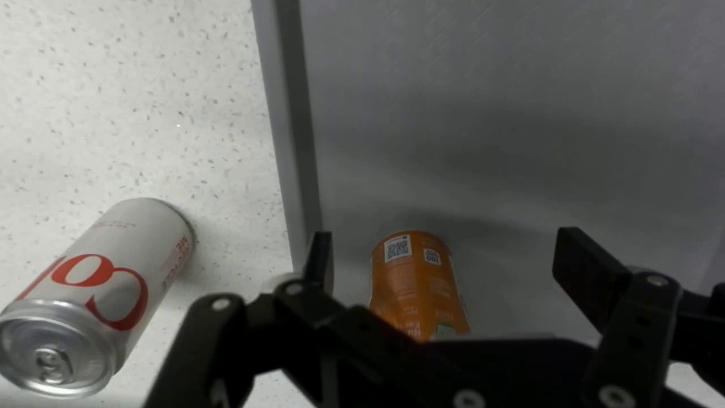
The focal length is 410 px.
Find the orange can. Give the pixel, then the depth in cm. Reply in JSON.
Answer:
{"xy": [416, 278], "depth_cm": 23.1}

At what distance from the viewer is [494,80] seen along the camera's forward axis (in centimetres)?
22.5

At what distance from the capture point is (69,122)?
240 millimetres

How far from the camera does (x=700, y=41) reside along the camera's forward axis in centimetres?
21.5

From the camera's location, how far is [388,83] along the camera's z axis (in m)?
0.226

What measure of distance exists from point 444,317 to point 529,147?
113 mm

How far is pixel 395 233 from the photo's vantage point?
0.275 metres

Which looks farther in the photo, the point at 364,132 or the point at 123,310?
the point at 364,132

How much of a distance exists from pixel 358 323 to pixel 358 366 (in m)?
0.010

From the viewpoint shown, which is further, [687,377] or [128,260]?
[687,377]

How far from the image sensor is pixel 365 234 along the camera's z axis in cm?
27.5

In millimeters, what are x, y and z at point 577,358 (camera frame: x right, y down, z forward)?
(44, 33, 86)

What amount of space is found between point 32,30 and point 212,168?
0.111 meters

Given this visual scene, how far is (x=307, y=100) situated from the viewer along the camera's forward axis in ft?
0.754

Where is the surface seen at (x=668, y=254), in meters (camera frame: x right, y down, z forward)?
(0.207, 0.038, 0.284)

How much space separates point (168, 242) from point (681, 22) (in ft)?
0.992

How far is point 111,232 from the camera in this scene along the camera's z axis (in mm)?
225

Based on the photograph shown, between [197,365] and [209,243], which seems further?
[209,243]
